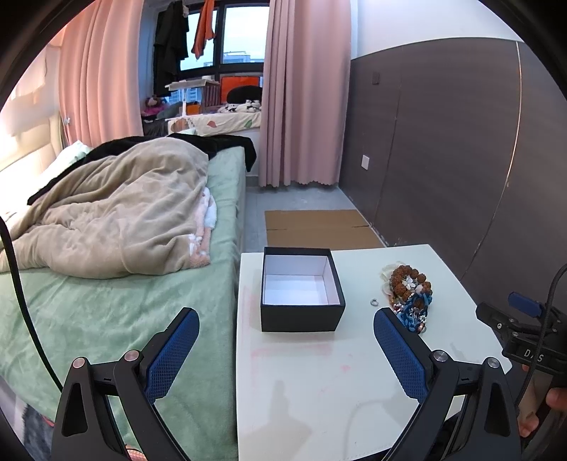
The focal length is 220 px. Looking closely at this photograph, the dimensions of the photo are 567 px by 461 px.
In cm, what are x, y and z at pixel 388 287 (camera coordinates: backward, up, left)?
(-34.0, -7.0, -17.6)

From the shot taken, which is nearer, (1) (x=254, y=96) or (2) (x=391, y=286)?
(2) (x=391, y=286)

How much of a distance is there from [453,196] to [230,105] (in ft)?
5.664

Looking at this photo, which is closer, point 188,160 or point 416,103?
point 188,160

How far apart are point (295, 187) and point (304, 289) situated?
5.206 ft

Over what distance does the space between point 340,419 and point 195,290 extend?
0.280 m

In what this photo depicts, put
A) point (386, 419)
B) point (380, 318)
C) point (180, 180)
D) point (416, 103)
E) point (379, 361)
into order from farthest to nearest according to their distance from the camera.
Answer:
point (416, 103), point (180, 180), point (379, 361), point (386, 419), point (380, 318)

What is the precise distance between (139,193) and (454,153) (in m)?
1.060

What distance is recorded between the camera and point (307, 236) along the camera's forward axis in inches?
48.42

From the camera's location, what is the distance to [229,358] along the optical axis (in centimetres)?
24.4

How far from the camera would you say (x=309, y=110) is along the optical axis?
4.490 feet

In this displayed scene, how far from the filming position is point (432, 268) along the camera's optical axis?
1.255ft

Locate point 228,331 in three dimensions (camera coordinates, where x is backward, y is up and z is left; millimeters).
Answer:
(-279, -118, 79)

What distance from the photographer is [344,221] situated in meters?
1.389

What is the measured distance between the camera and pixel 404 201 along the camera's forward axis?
984 millimetres

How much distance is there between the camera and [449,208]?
679 mm

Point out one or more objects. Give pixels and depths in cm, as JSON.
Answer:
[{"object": "open black box", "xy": [301, 293], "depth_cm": 33.2}, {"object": "white table", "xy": [319, 382], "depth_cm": 21.9}, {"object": "bed", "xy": [117, 283], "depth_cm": 30.9}]

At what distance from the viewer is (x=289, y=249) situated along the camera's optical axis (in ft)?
1.094
